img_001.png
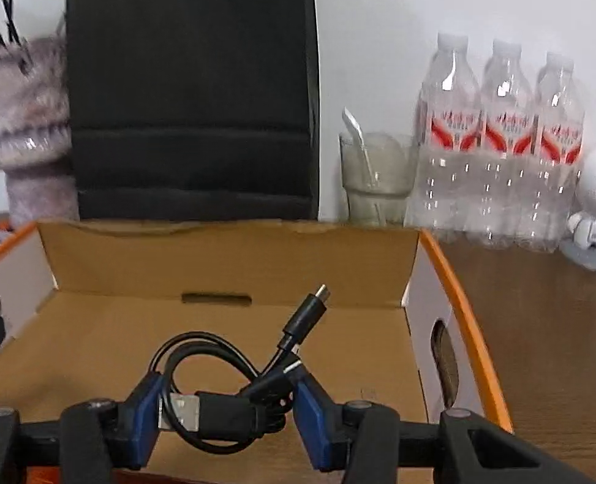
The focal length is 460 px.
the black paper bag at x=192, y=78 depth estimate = 15.6 in.
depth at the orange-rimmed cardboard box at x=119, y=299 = 14.4 in.
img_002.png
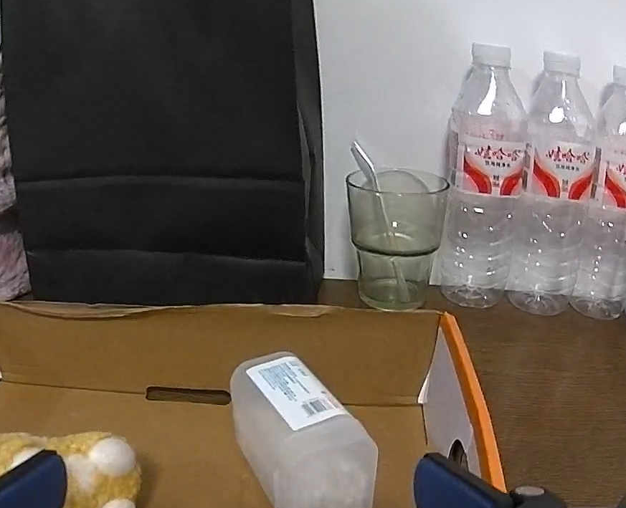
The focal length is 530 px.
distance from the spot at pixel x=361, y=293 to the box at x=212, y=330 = 7.1 in.
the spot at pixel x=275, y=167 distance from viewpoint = 14.4 in.
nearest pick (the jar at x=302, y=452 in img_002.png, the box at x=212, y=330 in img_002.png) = The jar.
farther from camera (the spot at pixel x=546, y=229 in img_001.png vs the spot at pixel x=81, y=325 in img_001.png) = The spot at pixel x=546, y=229 in img_001.png.
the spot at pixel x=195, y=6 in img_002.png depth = 13.4 in.
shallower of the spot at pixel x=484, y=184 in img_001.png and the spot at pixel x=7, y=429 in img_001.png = The spot at pixel x=7, y=429 in img_001.png.
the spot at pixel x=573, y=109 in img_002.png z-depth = 15.4 in.
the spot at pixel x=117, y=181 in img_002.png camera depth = 15.6 in.
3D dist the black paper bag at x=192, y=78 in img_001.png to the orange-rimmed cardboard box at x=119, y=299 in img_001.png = 8.3 in.
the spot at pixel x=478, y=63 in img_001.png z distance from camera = 17.7 in.
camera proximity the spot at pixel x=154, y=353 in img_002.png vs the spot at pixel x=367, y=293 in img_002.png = The spot at pixel x=154, y=353 in img_002.png.
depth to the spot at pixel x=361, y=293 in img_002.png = 18.3 in.
